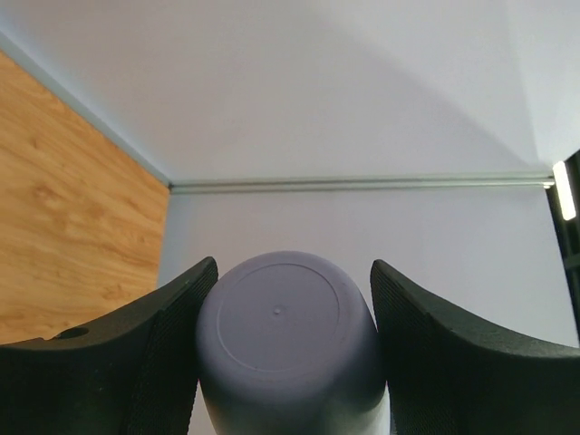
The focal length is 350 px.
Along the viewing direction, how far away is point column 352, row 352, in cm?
roughly 9.8 centimeters
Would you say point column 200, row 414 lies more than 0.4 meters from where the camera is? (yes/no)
yes
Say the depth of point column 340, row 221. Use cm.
roughly 87.9 centimeters
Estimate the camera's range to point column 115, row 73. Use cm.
roughly 53.4 centimeters
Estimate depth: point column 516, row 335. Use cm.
roughly 7.6 centimeters
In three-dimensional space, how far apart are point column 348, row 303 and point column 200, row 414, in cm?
roughly 82.9 centimeters
